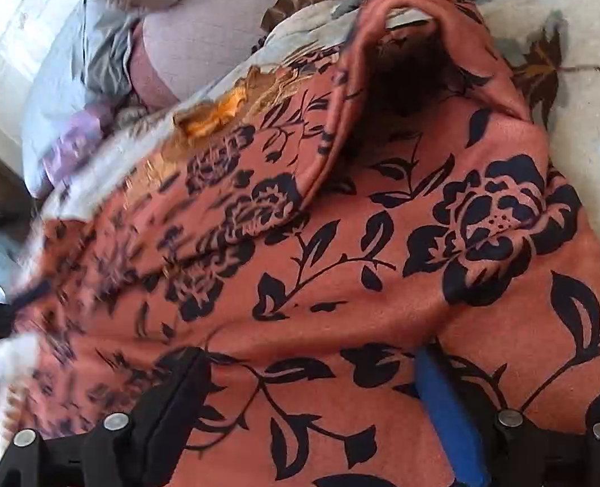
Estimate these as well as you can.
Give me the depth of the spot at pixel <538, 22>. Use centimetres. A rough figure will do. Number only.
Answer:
17
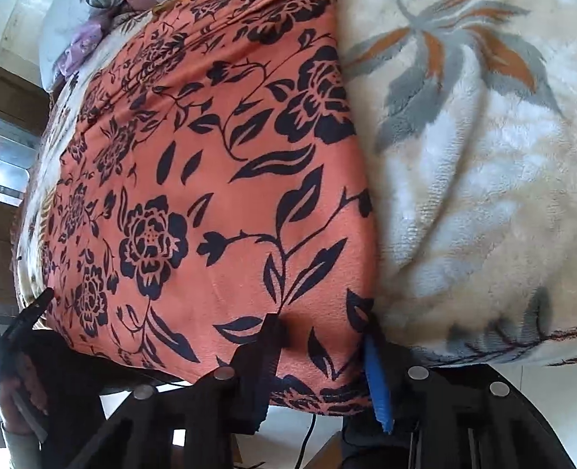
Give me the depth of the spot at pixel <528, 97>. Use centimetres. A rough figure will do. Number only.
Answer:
8
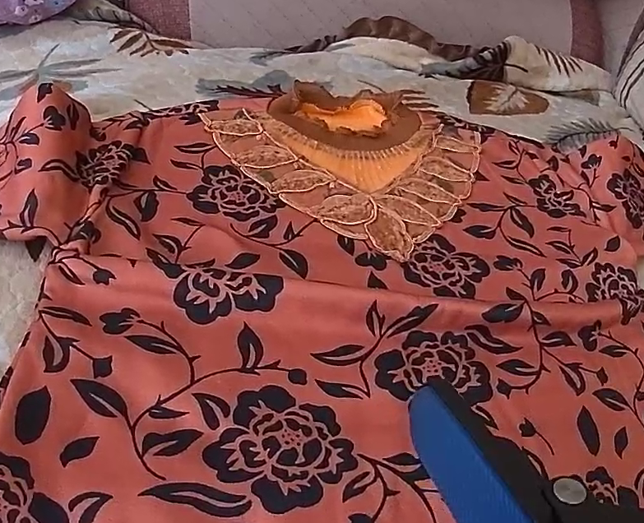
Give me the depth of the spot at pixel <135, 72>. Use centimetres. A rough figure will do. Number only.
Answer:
52
